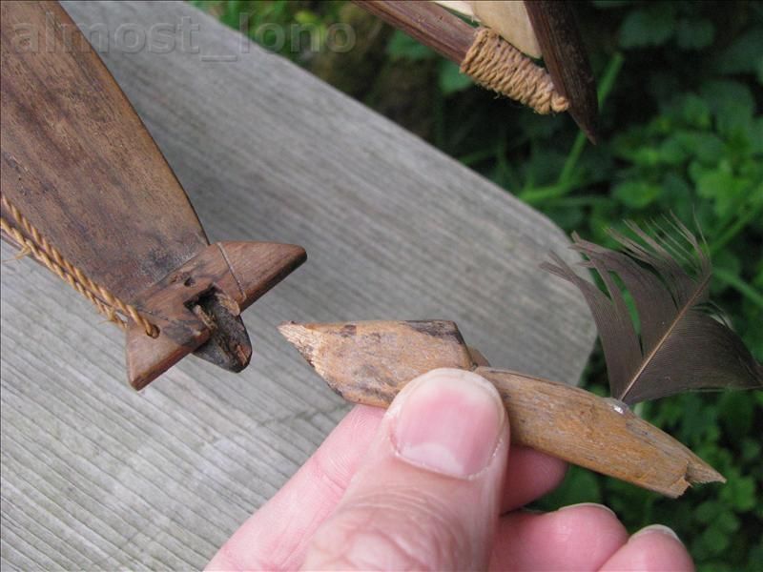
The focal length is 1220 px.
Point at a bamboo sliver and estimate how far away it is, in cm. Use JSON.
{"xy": [524, 400], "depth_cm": 20.9}
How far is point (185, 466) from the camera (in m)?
0.247
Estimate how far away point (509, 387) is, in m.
0.210
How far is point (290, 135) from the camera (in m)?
0.284
